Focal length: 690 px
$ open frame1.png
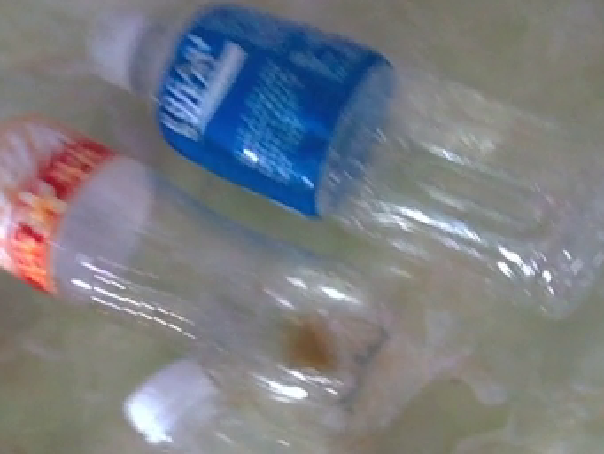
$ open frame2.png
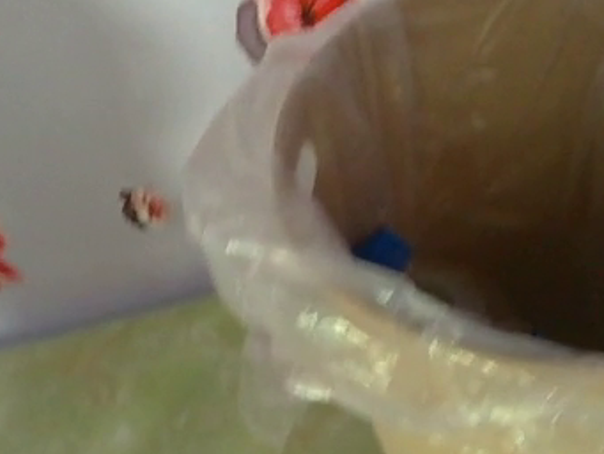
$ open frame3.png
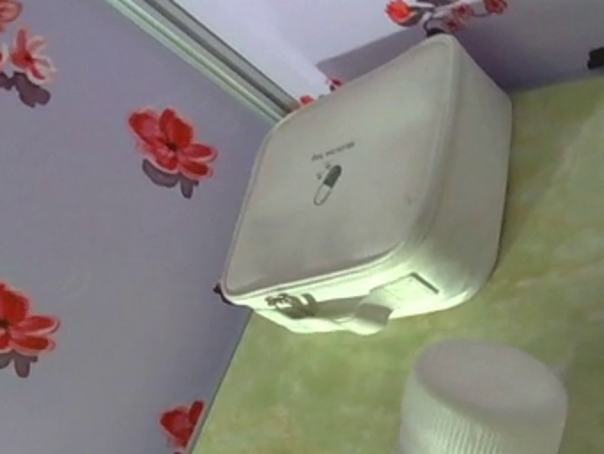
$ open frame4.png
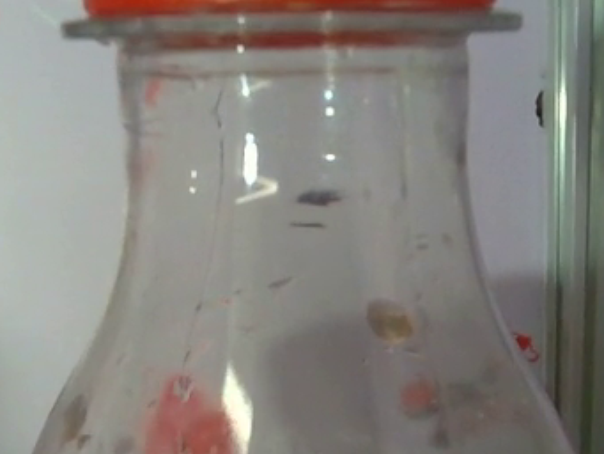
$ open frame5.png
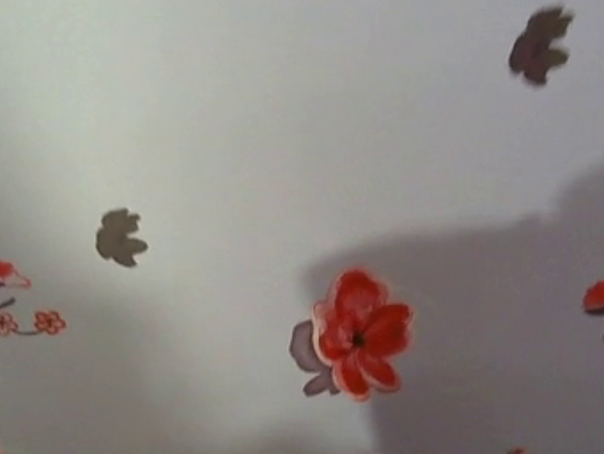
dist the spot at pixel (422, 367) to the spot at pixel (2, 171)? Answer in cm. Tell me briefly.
Around 31.3 cm, point to point.
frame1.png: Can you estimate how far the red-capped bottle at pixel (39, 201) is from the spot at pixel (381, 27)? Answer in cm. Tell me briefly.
It's about 16.2 cm.
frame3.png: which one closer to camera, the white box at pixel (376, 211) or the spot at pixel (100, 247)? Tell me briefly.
The white box at pixel (376, 211) is nearer.
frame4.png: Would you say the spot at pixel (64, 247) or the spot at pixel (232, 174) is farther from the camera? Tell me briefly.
That would be the spot at pixel (64, 247).
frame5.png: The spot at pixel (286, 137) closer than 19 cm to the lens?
No.
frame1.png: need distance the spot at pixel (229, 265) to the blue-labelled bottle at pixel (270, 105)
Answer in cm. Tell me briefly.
approx 5.7 cm
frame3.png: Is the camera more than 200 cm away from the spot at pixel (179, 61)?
No.
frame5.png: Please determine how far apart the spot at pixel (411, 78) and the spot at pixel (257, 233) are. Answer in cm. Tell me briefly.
Somewhere around 13.2 cm.
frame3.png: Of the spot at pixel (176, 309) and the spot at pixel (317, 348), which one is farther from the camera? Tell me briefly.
I'd go with the spot at pixel (176, 309).
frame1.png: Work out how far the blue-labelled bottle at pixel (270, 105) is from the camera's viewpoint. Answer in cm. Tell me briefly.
It's roughly 24.1 cm from the lens.
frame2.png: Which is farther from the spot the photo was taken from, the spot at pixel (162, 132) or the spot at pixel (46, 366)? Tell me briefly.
The spot at pixel (46, 366) is further away.
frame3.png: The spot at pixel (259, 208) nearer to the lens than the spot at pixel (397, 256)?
No.
